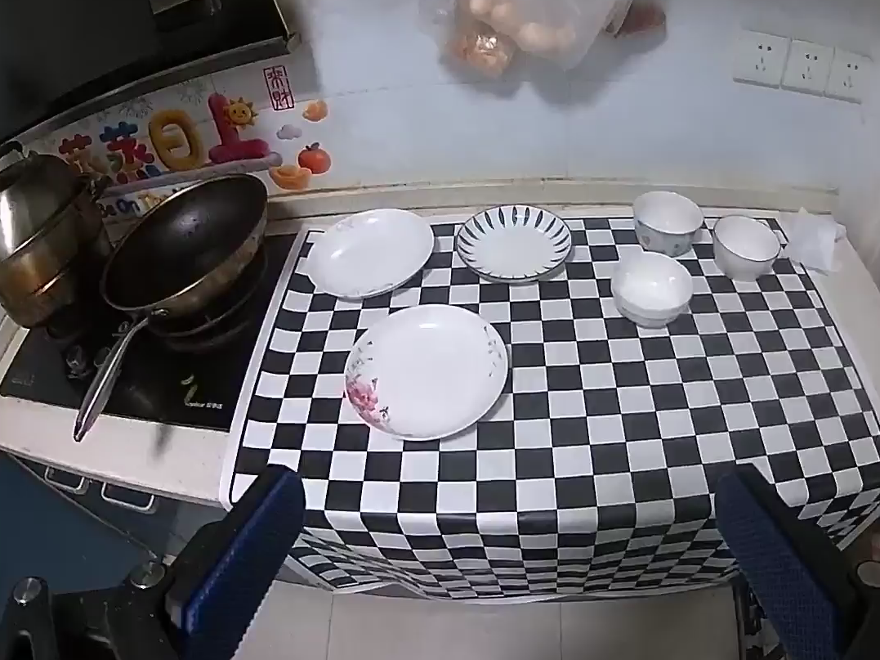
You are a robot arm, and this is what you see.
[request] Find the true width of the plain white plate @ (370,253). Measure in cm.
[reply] roughly 20.8 centimeters
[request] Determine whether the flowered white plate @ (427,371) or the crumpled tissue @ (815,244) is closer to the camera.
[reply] the flowered white plate
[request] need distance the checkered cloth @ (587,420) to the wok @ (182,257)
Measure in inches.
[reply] roughly 26.2 inches
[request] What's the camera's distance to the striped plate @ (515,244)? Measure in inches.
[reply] roughly 29.8 inches
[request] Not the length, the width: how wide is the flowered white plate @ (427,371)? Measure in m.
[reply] roughly 0.197 meters
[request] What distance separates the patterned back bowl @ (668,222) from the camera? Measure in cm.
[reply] roughly 72.1 centimeters
